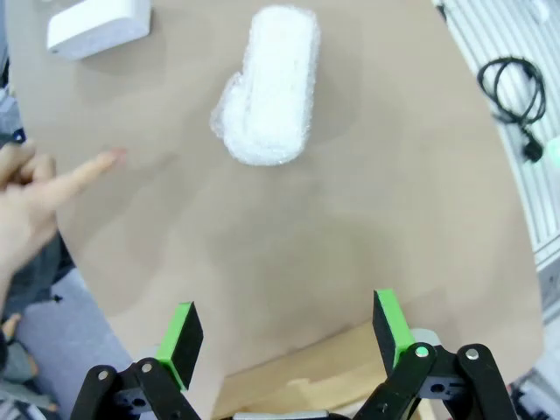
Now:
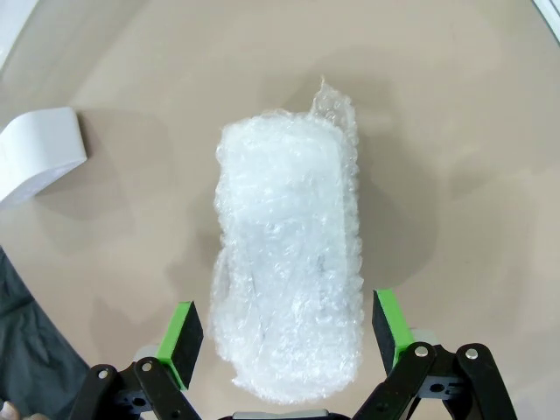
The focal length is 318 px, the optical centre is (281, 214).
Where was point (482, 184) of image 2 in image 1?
[392, 89]
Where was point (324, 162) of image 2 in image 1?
[308, 23]
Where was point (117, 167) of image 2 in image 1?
[168, 44]
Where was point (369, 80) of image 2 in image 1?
[334, 24]
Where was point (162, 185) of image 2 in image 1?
[197, 57]
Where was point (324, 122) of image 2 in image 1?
[310, 15]
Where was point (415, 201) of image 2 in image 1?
[350, 90]
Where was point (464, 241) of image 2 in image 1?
[379, 122]
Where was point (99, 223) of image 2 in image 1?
[135, 79]
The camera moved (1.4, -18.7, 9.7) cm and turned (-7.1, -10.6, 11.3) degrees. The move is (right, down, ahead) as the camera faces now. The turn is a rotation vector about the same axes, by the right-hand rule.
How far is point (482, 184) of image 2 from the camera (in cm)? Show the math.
Same point in image 1: (392, 89)
Lens distortion: too large to triangulate
Depth ≈ 18.3 cm
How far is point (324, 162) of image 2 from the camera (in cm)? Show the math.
Same point in image 1: (308, 23)
Lens distortion: too large to triangulate
Depth ≈ 12.6 cm
